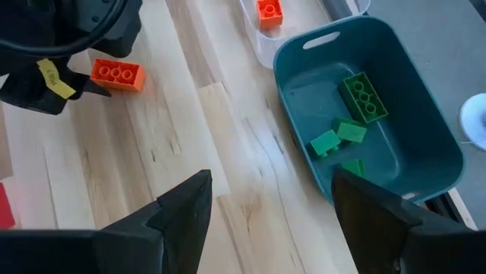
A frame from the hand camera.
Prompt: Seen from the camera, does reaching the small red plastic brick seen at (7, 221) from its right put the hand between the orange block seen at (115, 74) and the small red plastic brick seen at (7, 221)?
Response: yes

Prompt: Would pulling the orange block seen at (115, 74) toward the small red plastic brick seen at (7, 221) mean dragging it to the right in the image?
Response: no

